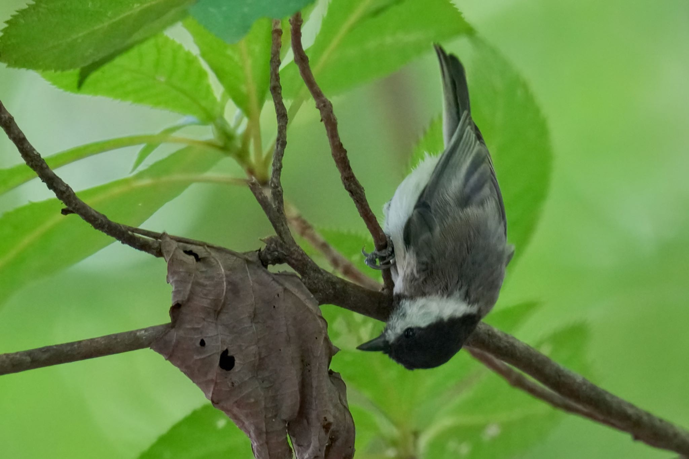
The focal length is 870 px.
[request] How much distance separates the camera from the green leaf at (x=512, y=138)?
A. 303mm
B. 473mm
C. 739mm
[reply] A
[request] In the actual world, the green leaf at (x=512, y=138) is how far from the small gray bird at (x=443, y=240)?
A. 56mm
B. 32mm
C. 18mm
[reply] A
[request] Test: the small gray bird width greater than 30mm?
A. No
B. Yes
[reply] B
